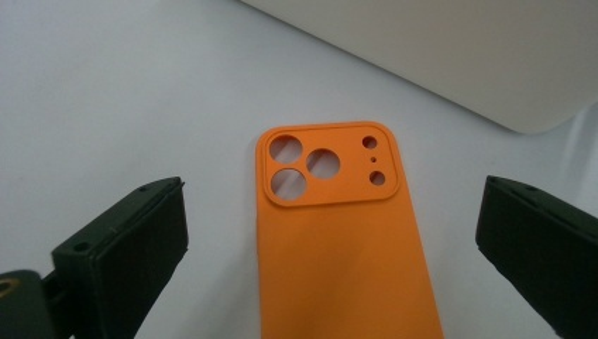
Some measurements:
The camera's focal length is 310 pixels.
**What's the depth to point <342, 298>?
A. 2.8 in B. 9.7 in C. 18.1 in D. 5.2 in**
D

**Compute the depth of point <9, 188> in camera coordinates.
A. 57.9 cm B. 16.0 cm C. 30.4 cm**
B

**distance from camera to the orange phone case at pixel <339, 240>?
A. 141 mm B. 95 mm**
A

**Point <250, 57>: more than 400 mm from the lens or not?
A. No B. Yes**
A

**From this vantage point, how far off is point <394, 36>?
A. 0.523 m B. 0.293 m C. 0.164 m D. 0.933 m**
C

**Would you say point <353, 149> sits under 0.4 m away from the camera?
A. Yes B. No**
A

